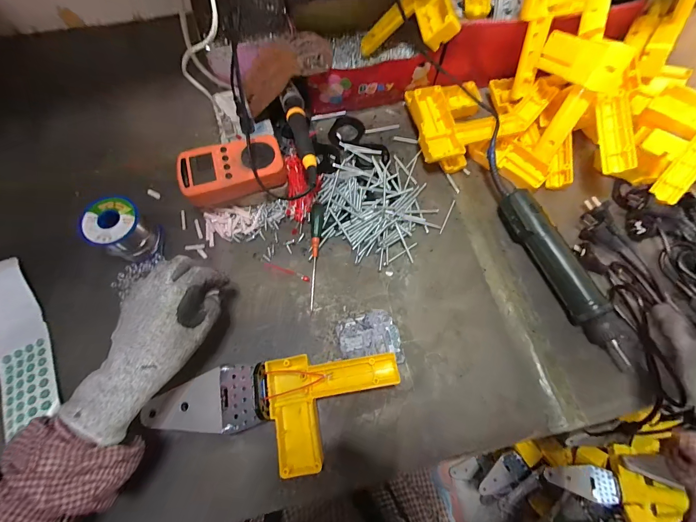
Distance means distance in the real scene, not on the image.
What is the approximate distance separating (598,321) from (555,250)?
96 millimetres

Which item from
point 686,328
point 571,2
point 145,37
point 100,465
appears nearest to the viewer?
point 100,465

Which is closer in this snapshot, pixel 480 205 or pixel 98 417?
pixel 98 417

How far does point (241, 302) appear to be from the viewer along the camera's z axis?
0.403 meters

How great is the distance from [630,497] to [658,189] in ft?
2.163

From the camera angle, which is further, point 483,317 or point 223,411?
point 483,317

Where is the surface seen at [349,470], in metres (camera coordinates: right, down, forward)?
(0.002, 0.226, 0.341)

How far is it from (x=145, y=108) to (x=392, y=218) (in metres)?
0.499

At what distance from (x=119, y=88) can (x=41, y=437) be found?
1.720ft

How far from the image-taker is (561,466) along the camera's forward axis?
0.752m

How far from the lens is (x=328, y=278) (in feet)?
1.368

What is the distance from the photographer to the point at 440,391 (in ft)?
1.224

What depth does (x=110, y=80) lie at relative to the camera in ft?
1.659

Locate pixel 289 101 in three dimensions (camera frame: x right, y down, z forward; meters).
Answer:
(-0.084, -0.226, 0.450)

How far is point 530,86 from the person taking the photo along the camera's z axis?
1.526 feet

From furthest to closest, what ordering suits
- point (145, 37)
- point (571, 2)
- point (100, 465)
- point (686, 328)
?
point (145, 37) > point (571, 2) > point (686, 328) > point (100, 465)

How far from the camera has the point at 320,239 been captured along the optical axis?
16.69 inches

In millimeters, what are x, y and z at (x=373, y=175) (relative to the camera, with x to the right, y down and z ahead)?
(37, -124, 458)

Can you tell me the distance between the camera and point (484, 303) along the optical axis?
406 mm

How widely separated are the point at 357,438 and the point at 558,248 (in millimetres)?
336

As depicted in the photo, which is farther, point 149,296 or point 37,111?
point 37,111

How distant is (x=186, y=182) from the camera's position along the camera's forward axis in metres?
0.386

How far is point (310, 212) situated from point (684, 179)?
50.2cm
